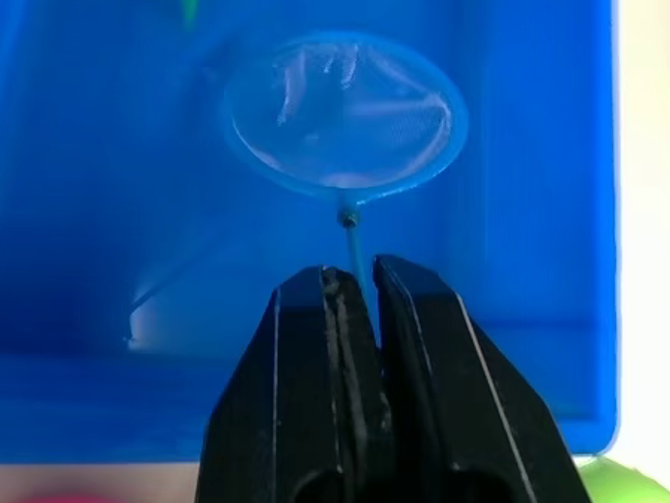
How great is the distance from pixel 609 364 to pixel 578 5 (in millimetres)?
124

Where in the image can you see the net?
(342, 117)

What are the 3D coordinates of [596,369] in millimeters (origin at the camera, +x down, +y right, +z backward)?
(35, 79, -179)

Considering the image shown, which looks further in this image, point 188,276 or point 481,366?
point 188,276

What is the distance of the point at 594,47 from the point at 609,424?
12.3 cm

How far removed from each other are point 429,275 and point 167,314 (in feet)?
0.356

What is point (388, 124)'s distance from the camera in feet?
0.599

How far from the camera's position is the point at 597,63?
196 millimetres

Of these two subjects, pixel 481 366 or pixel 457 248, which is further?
pixel 457 248

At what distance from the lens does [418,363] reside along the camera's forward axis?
6.6cm

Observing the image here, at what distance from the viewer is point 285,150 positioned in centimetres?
17.4

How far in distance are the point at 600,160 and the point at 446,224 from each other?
5.8cm

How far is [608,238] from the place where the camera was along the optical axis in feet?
0.611

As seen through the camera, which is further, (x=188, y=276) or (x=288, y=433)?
(x=188, y=276)

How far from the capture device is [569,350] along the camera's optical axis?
0.608 feet

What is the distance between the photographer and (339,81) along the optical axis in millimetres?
184

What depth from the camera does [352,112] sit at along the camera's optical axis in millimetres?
184

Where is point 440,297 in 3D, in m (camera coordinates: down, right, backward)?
(0.006, 0.013, -0.075)
